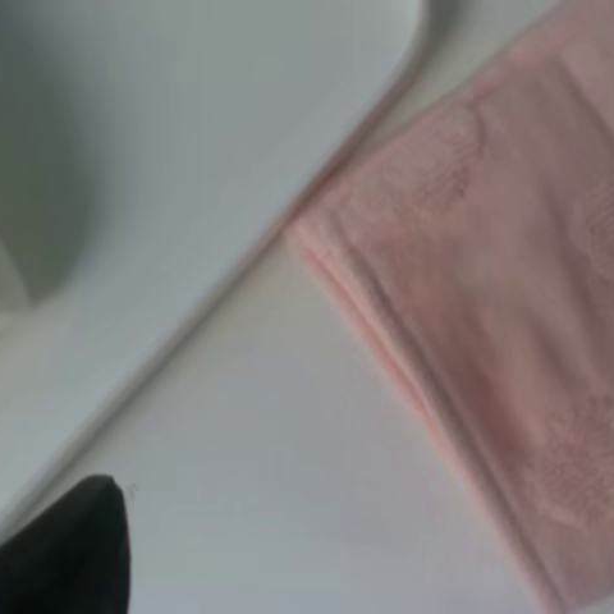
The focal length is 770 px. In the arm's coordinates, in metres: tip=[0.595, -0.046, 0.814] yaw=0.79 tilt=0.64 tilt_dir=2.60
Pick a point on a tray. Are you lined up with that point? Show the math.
Tray: at (188, 154)
Spot straight below the gripper: (415, 493)
Offset right in the picture: about -0.065 m
Offset up in the picture: about 0.099 m
Picture right, in the arm's axes = (cos(yaw), sin(yaw)) = (cos(0.79), sin(0.79)) = (0.704, 0.710)
Picture up, in the arm's axes = (-sin(yaw), cos(yaw)) = (-0.710, 0.704)
Move = offset right * picture right + offset up * picture up = -0.065 * (0.704, 0.710) + 0.099 * (-0.710, 0.704) = (-0.116, 0.024) m
Target = tip + move = (0.595, -0.046) + (-0.116, 0.024) = (0.479, -0.022) m
Length of the move = sqrt((-0.116)^2 + 0.024^2) = 0.118 m
Lined up (within 0.02 m)? 0.118 >= 0.02, so no
